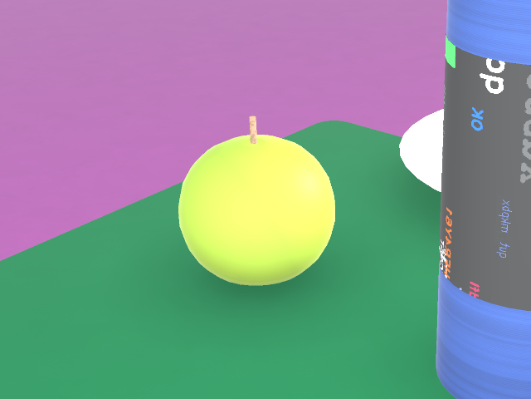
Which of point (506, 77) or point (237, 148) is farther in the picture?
point (237, 148)

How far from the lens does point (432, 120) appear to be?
524mm

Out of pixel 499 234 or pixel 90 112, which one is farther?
pixel 90 112

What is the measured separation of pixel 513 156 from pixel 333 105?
2419mm

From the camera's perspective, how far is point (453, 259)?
1.096 ft

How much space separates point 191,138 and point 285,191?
2.161m

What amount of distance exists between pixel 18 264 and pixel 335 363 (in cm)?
14.9

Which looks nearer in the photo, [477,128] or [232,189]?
[477,128]

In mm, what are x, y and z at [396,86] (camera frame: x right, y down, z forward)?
(338, -290, 2818)

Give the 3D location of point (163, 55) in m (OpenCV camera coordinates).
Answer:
(-0.296, -0.415, 3.149)

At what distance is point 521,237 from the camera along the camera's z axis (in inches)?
12.30

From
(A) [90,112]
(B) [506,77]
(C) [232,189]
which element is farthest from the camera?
(A) [90,112]

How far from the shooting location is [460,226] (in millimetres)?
326

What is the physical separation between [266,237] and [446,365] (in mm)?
81

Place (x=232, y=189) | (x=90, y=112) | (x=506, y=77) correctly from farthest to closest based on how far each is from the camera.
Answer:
(x=90, y=112), (x=232, y=189), (x=506, y=77)

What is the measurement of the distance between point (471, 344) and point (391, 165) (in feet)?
0.653

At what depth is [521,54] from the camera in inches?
11.47

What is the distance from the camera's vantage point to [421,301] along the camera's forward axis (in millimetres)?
408

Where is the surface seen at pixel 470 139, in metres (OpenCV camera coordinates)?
(0.059, -0.017, 0.312)

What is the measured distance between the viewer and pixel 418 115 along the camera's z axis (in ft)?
8.608

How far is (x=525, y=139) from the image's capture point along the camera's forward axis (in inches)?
11.82

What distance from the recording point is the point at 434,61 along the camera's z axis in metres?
3.002

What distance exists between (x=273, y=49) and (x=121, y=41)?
0.477 m
